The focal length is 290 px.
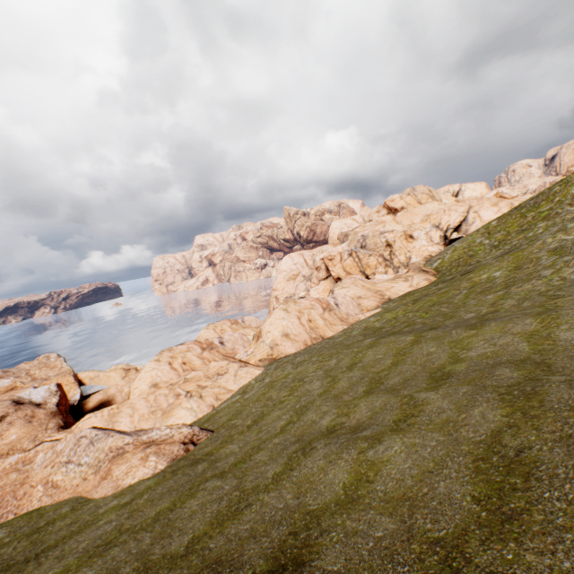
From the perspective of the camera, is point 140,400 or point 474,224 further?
point 474,224

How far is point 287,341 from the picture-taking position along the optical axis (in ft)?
108

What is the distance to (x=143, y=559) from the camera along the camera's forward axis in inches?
293

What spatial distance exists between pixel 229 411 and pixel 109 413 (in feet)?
36.4

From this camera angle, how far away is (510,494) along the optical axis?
4.87 meters

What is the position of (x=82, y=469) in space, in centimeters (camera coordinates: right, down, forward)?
(-1141, 1016, 1598)

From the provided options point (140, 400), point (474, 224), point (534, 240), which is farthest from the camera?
point (474, 224)

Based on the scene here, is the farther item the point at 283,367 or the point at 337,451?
the point at 283,367

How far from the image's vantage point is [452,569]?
4082 millimetres

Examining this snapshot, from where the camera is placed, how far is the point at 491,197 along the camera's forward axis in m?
70.4

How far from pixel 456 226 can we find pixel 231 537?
249 feet

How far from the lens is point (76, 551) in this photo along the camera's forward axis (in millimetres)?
9133

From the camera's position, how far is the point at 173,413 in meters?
22.7

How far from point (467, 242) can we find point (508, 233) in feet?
23.4

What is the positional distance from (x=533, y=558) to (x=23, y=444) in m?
38.9

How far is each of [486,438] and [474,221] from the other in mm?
73000

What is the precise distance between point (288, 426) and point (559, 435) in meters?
10.5

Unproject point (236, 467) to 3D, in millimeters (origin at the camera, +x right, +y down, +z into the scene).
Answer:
(-2053, 7320, 11625)

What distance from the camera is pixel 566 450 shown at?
5109 millimetres

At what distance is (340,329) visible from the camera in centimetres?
3578

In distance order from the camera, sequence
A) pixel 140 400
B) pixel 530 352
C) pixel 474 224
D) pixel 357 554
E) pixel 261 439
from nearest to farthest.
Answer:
pixel 357 554 < pixel 530 352 < pixel 261 439 < pixel 140 400 < pixel 474 224

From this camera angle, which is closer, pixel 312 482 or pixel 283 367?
pixel 312 482

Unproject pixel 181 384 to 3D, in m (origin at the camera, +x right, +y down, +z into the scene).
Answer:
(-9.51, 8.78, 25.89)
